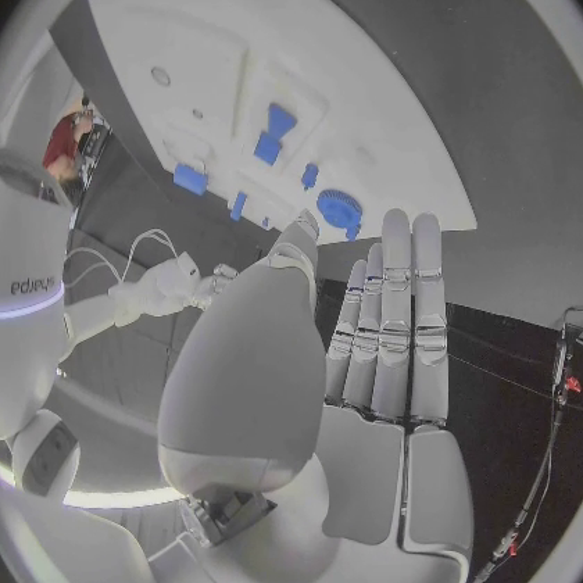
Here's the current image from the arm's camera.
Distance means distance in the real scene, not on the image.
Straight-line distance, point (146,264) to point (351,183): 142.4 cm.
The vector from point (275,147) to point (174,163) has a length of 28.2 cm.
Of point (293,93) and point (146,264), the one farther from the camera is point (146,264).
